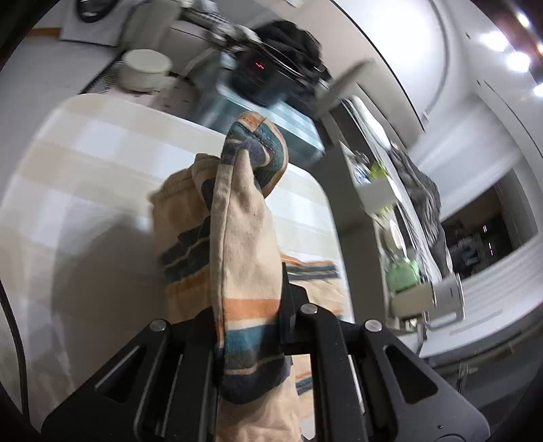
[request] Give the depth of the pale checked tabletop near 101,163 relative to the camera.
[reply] 25 centimetres.
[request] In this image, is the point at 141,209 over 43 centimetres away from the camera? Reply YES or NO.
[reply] NO.
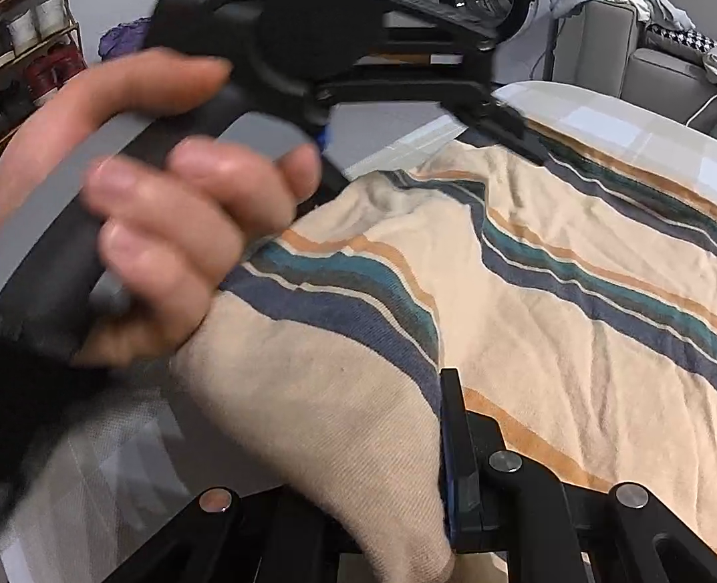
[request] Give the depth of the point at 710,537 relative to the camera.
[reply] 8 centimetres.
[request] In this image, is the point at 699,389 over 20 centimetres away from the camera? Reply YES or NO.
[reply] NO.
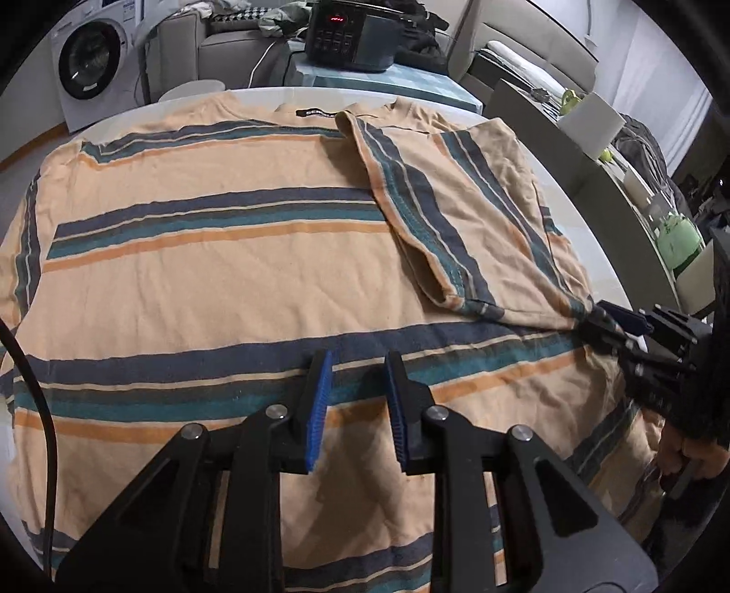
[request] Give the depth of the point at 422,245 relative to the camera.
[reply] 19 centimetres.
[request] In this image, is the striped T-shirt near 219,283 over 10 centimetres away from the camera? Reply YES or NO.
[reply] YES.
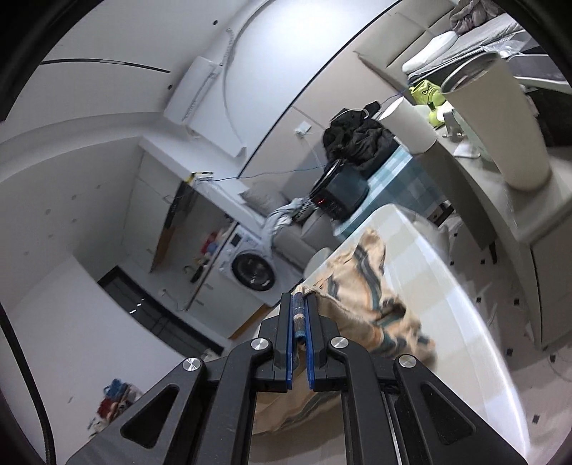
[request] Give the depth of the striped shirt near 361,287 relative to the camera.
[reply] 42 centimetres.
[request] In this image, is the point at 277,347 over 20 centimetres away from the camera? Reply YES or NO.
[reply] NO.
